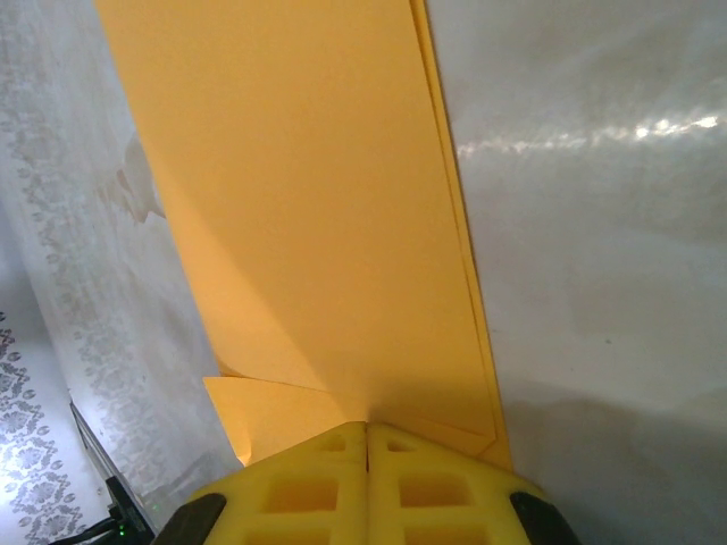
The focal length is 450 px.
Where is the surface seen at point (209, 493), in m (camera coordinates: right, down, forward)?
(-0.022, 0.031, 0.064)

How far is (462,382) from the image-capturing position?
0.230 feet

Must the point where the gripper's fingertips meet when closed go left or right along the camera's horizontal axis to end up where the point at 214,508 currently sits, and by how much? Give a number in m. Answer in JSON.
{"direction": "left", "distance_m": 0.021}

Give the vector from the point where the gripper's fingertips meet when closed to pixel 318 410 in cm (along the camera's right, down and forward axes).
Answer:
(-1.1, -0.3, 1.4)

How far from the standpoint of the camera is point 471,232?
2.41 inches

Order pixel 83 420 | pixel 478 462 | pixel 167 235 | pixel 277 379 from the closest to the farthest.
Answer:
pixel 478 462, pixel 277 379, pixel 167 235, pixel 83 420

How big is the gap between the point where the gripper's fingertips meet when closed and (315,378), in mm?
20

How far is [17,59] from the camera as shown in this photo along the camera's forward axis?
240 mm

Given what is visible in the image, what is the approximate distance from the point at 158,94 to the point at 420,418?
107 mm

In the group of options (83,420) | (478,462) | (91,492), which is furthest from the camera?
(91,492)

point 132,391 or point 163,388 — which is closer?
point 163,388

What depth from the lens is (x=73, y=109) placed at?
0.188m

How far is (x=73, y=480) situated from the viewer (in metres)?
0.664

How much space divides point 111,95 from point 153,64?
0.044 m

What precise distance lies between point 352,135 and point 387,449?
0.176 ft

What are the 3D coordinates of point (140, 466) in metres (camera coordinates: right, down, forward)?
(-0.173, 0.146, 0.343)

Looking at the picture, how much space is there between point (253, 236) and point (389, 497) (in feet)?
0.214

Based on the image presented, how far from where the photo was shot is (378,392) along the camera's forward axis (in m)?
0.087

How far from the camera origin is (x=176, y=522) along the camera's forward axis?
57mm

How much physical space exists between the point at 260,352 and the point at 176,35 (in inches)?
3.15

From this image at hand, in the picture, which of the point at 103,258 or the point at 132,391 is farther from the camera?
the point at 132,391

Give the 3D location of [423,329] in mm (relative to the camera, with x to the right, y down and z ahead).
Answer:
(10, 9, 73)

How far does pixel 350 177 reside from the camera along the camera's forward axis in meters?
0.075

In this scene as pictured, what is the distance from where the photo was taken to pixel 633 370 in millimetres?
51

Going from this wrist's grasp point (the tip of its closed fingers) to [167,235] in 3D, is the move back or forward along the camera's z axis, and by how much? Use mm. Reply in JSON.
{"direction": "forward", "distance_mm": 55}

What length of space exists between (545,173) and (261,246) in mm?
68
